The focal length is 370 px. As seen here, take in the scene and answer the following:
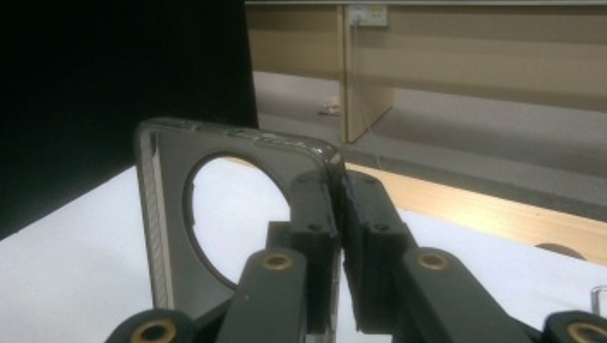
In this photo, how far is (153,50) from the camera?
4.431 feet

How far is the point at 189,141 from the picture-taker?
0.14m

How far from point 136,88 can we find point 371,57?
3.251ft

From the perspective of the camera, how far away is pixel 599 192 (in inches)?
58.46

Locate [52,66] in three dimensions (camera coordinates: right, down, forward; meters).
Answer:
(-0.689, -0.289, 1.009)

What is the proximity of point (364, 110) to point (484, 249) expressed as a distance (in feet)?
5.48

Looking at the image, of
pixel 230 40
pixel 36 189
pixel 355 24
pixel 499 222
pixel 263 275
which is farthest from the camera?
pixel 355 24

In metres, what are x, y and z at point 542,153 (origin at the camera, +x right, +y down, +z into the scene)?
(1.139, -0.085, 1.781)

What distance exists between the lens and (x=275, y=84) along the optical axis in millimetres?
2844

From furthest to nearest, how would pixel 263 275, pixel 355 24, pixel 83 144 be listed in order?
pixel 355 24 > pixel 83 144 > pixel 263 275

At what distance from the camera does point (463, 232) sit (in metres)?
0.38

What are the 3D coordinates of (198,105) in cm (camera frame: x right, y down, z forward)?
(-44.8, -28.0, 158.1)

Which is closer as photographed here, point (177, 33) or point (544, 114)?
point (177, 33)

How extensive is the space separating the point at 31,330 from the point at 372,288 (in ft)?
1.21

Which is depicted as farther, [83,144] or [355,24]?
[355,24]

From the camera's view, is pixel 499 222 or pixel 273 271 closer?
pixel 273 271

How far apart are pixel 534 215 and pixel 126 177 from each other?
1.727 feet

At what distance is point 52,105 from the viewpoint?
102.4cm

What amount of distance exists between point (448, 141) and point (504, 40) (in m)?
0.65

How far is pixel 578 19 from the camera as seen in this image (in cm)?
125.9

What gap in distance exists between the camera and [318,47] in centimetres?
177.1

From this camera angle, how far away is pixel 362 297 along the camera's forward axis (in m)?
0.08

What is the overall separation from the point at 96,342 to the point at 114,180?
0.896 ft
